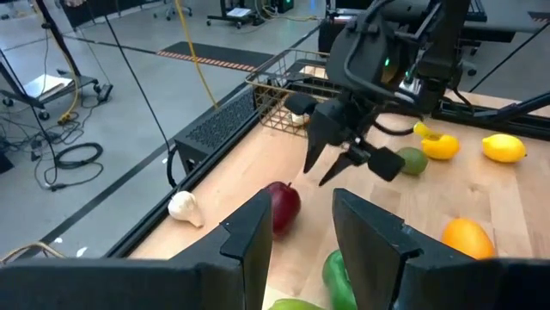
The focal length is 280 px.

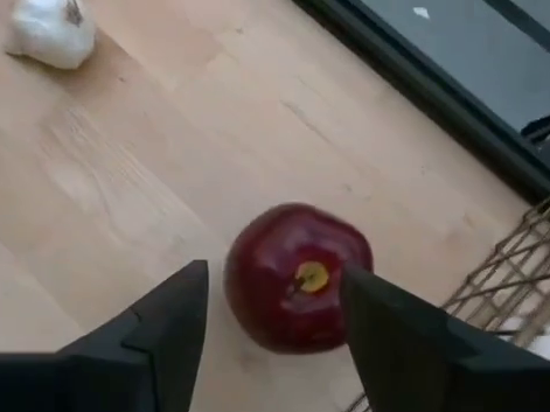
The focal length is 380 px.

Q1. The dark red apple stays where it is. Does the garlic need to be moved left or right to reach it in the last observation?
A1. Right

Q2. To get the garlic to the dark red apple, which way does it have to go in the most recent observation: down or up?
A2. Down

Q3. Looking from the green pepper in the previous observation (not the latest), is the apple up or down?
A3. Up

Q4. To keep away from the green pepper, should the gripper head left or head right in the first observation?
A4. Left

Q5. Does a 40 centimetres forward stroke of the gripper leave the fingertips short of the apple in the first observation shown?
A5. No

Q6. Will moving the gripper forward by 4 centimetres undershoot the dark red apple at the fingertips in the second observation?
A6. Yes

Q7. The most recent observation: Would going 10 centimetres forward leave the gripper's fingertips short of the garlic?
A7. Yes

